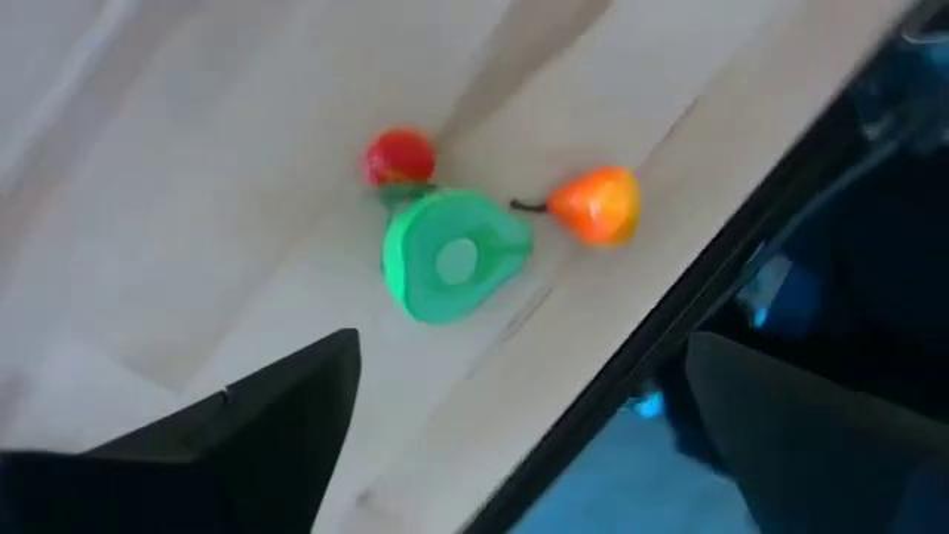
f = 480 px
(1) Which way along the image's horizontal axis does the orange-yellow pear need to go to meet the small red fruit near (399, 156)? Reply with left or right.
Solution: left
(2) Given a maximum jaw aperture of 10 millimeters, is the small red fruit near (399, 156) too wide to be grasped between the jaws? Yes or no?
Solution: yes
